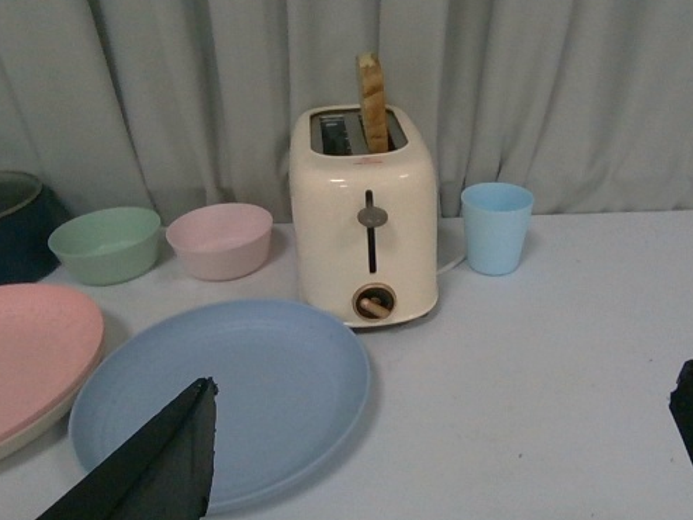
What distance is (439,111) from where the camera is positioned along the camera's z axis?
622 millimetres

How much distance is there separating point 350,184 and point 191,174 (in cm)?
30.6

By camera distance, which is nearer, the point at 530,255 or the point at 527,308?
the point at 527,308

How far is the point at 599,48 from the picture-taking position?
23.17 inches

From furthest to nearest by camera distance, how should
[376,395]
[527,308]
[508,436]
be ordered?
[527,308] > [376,395] > [508,436]

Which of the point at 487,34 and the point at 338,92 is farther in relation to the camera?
the point at 338,92

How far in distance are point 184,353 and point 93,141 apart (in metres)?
0.310

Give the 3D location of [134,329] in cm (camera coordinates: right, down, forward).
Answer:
(-21.0, 6.9, 56.6)

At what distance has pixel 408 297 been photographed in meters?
0.511

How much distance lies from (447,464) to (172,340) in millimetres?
272

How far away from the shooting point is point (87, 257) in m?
0.603

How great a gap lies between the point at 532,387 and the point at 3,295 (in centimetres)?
51.2

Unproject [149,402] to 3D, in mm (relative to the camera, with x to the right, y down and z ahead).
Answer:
(-160, 117, 465)

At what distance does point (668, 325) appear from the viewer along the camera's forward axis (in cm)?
52.2

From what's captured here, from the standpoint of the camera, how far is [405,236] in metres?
0.484

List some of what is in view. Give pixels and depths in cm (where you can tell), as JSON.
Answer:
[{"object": "cream toaster", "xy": [363, 236], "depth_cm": 47.7}, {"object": "green bowl", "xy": [104, 245]}, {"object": "pink bowl", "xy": [221, 239]}, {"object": "blue plate", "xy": [221, 397]}, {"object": "white table", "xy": [558, 375], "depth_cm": 47.3}, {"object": "bread slice", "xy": [371, 103], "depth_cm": 50.9}]

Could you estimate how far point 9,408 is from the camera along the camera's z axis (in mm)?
468

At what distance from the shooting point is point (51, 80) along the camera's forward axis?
621 mm
